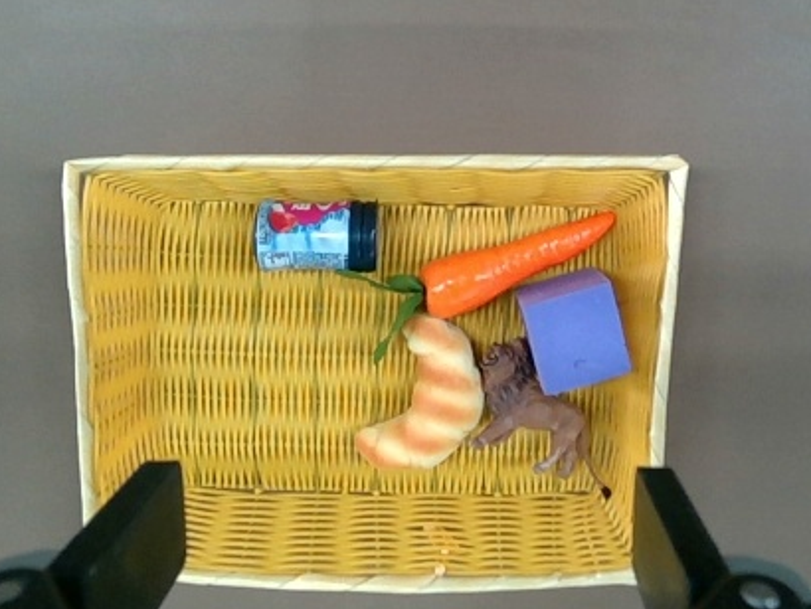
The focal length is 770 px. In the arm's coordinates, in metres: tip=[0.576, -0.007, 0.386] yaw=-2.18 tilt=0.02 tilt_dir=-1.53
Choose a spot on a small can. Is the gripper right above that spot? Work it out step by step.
Small can: pixel (307, 236)
Where the gripper would land: (438, 233)
Gap right in the image ≈ -0.084 m
Gap up in the image ≈ 0.006 m
Image right, in the arm's axes = (cos(yaw), sin(yaw)) = (cos(-2.18), sin(-2.18)) = (-0.572, -0.820)
Image up, in the arm's axes = (-sin(yaw), cos(yaw)) = (0.820, -0.572)
Move = gap right × image right + gap up × image up = -0.084 × (-0.572, -0.820) + 0.006 × (0.820, -0.572) = (0.053, 0.065) m
Target = tip + move = (0.576, -0.007) + (0.053, 0.065) = (0.629, 0.058) m
Length of the move = √(0.053² + 0.065²) = 0.084 m
Lined up (within 0.02 m)? 0.084 ≥ 0.02, so no
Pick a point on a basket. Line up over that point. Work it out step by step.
Basket: pixel (228, 368)
Where the gripper would land: (438, 233)
Gap right in the image ≈ -0.155 m
Gap up in the image ≈ -0.097 m
Image right, in the arm's axes = (cos(yaw), sin(yaw)) = (cos(-2.18), sin(-2.18)) = (-0.572, -0.820)
Image up, in the arm's axes = (-sin(yaw), cos(yaw)) = (0.820, -0.572)
Move = gap right × image right + gap up × image up = -0.155 × (-0.572, -0.820) + (-0.097) × (0.820, -0.572) = (0.009, 0.183) m
Target = tip + move = (0.576, -0.007) + (0.009, 0.183) = (0.585, 0.176) m
Length of the move = √(0.009² + 0.183²) = 0.183 m
Lined up before moving (within 0.02 m)? 0.183 ≥ 0.02, so no
